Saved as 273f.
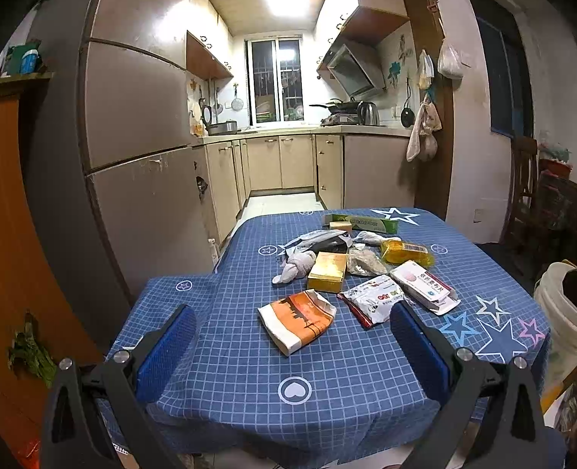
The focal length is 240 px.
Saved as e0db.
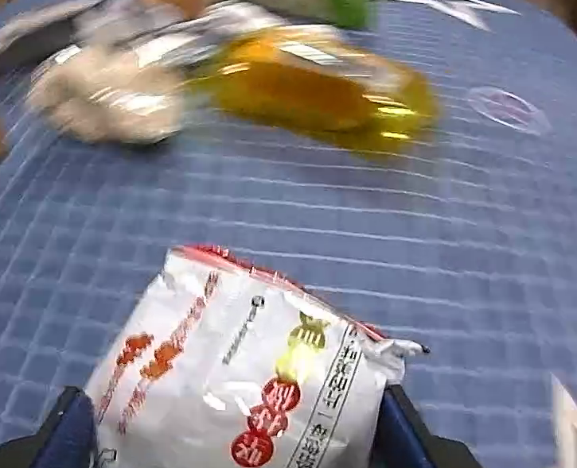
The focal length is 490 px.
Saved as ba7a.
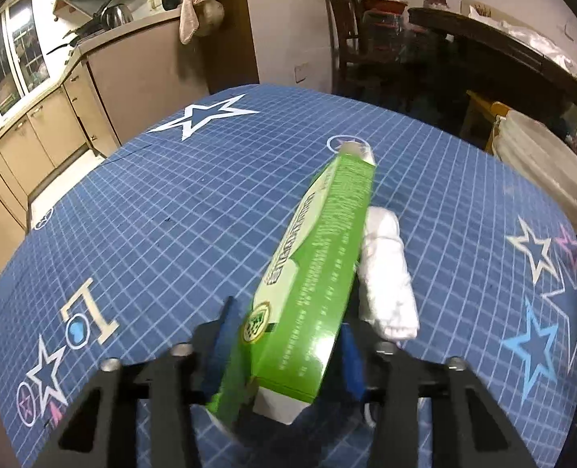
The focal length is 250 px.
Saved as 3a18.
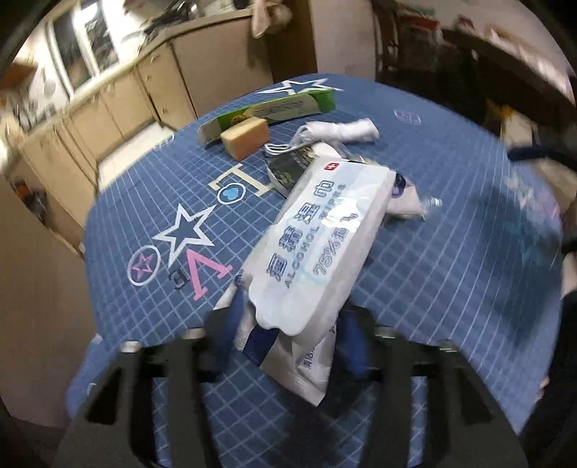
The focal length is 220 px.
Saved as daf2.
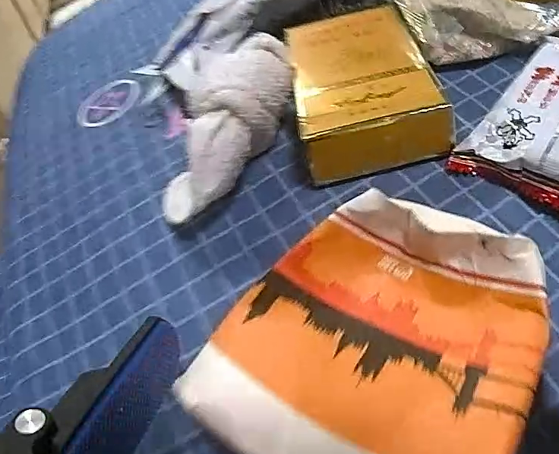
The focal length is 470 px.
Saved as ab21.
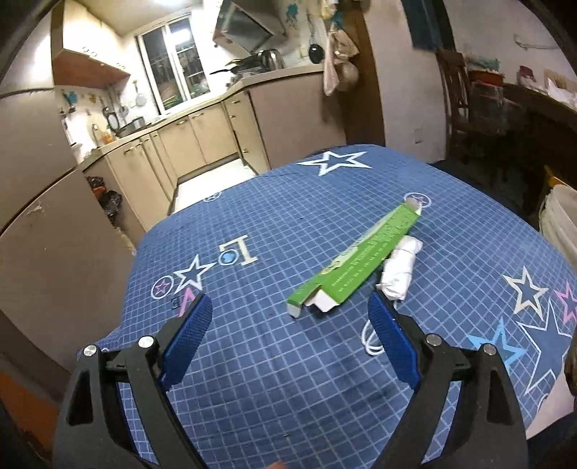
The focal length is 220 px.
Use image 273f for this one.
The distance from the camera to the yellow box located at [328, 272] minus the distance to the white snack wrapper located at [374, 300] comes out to seven centimetres.
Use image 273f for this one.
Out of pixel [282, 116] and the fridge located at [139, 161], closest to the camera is the fridge located at [139, 161].
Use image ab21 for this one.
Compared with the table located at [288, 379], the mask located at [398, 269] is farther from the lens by three centimetres.
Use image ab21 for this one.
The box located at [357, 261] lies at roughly twenty centimetres from the camera.
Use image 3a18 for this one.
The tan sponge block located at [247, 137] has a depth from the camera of twenty-three centimetres.
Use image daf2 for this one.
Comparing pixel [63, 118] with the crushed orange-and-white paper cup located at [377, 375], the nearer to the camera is the crushed orange-and-white paper cup located at [377, 375].
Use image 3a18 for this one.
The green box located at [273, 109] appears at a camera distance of twenty-five centimetres.
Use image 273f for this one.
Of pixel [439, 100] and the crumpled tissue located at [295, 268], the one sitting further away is pixel [439, 100].
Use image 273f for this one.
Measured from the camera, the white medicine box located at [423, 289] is thirty-one centimetres away.
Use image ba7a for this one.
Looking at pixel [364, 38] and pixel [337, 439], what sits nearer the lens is pixel [337, 439].
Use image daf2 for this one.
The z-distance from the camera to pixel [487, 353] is ten centimetres.
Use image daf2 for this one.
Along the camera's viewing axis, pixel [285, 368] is twelve centimetres out.
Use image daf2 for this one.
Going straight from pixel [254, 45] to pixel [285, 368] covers thirteen centimetres.
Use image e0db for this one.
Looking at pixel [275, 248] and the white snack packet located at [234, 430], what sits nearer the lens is the white snack packet located at [234, 430].
